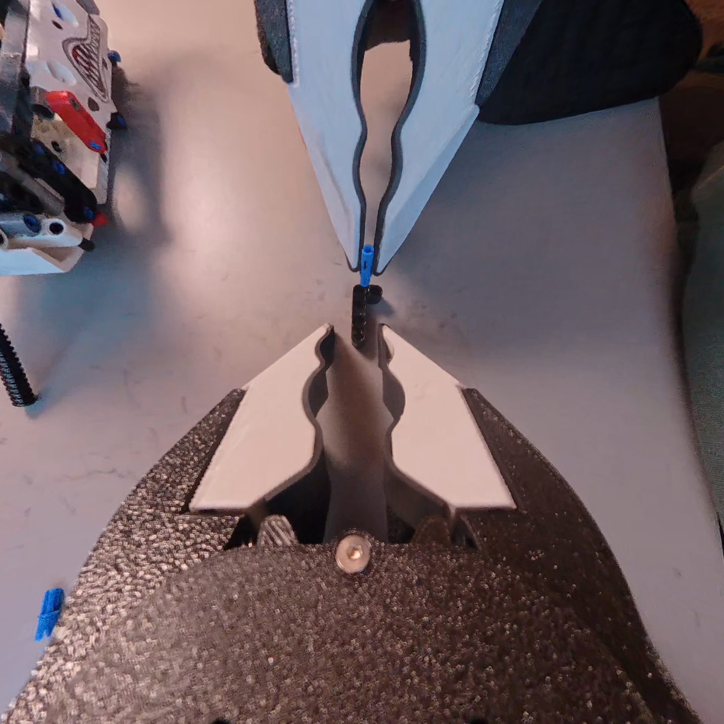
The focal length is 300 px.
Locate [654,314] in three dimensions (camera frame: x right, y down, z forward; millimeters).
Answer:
(162, -26, 168)

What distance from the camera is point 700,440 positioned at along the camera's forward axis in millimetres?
153

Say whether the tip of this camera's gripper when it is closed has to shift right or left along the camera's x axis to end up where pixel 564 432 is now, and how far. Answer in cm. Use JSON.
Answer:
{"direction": "right", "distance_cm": 10.0}

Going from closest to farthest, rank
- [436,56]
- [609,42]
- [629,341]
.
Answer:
[436,56] < [629,341] < [609,42]

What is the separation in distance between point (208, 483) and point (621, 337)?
0.203m

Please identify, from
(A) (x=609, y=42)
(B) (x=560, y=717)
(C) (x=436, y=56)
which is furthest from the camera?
(A) (x=609, y=42)

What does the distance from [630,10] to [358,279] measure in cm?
25.0

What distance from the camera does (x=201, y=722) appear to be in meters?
0.036

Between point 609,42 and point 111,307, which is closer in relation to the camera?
point 111,307

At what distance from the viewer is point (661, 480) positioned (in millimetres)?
147

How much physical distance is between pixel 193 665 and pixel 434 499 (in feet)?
0.154

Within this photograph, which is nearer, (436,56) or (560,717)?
(560,717)

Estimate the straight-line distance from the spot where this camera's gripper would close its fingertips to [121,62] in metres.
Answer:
0.223

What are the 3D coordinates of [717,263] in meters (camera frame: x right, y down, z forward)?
(0.179, -0.050, 0.153)

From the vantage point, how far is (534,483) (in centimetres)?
6.8

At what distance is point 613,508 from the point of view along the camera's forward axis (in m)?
0.143

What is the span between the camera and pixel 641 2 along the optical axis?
0.641ft

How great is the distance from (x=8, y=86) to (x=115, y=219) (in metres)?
0.054

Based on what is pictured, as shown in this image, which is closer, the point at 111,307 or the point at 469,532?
the point at 469,532

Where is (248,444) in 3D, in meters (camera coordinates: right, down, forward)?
(-0.029, 0.021, 0.077)

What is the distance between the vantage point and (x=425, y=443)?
78mm

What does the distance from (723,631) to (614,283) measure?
167 mm

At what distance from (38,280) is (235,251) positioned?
9.6 cm

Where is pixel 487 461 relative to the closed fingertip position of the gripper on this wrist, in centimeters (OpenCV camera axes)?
(3.0, 3.8, -7.9)

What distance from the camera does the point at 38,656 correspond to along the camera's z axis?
0.117 meters

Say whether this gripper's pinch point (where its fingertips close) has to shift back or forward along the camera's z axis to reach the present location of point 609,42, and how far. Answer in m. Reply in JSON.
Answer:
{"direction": "forward", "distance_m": 0.033}

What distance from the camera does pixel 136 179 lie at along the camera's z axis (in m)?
0.167
